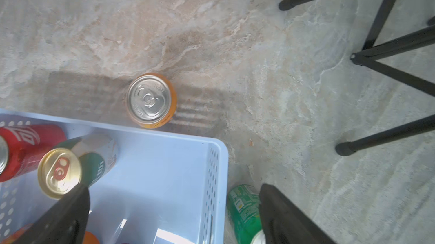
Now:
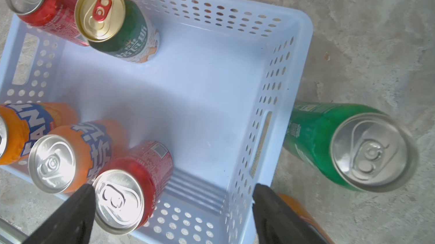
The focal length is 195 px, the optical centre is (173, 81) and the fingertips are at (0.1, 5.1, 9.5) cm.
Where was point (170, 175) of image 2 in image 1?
out of view
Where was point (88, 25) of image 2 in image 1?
[50, 183]
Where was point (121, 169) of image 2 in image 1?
out of view
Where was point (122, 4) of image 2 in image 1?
[78, 161]
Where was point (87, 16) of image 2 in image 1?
[49, 176]
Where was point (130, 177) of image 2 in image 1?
out of view
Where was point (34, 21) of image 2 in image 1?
[0, 179]
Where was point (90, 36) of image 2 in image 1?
[53, 192]
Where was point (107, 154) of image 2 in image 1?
out of view
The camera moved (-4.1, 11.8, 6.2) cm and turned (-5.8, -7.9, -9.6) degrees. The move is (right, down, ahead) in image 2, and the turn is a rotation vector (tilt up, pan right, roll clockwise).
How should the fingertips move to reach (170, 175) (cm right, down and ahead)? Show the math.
Same point in image 1: out of view, so can't triangulate
Depth ≈ 26.4 cm
Right of the camera ≈ -0.4 cm
Down from the camera ≈ 11.8 cm
Offset = (right, down, depth) - fingertips = (-0.4, 11.8, 26.4) - (0.1, 5.1, 9.5) = (-0.5, 6.7, 16.9) cm
Would the fingertips close on that exact spot? no
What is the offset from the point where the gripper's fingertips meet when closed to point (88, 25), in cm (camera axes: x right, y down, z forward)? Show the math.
Same point in image 1: (50, 183)
Lens distortion: small, but non-square pixels can throw off triangulation
Depth ≈ 19.8 cm
Right of the camera ≈ -8.6 cm
Down from the camera ≈ -5.4 cm
Offset = (right, down, depth) - fingertips = (-8.6, -5.4, 19.8) - (0.1, 5.1, 9.5) = (-8.7, -10.5, 10.3) cm
Would the fingertips close on that exact spot? no
